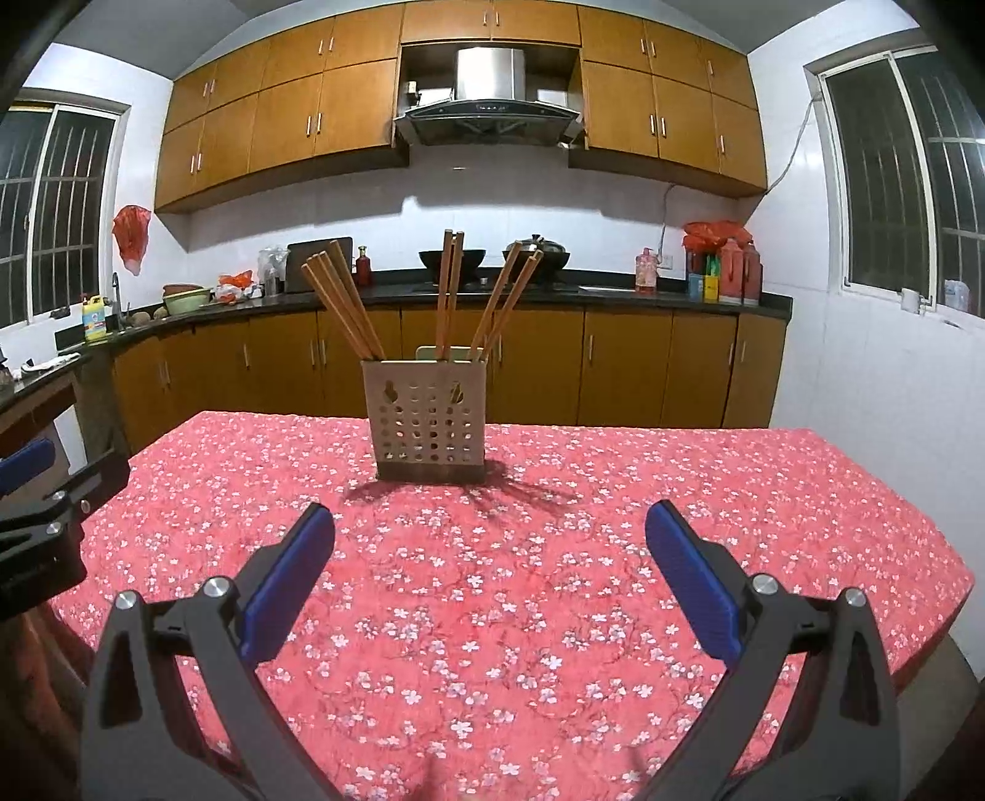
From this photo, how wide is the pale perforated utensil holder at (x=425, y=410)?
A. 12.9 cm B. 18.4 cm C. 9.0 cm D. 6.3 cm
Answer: A
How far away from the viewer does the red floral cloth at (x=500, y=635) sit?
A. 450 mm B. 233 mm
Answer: B
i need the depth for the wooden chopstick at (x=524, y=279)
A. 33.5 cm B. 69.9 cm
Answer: A
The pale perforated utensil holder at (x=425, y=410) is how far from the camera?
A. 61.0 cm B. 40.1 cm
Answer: B
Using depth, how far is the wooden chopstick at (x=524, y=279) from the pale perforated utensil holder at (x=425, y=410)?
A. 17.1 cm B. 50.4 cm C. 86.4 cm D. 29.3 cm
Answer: A
